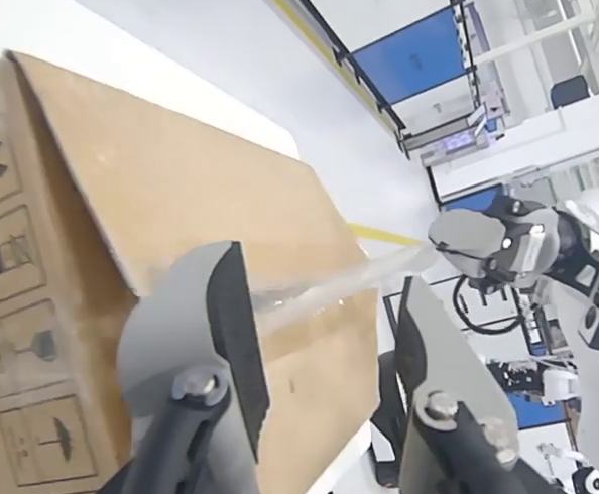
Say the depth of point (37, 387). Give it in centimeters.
19 centimetres

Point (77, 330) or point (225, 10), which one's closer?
point (77, 330)

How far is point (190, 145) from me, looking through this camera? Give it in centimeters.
29 centimetres

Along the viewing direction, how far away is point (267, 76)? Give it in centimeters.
273 centimetres

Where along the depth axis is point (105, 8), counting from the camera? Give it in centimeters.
162 centimetres

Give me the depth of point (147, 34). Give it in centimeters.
180 centimetres

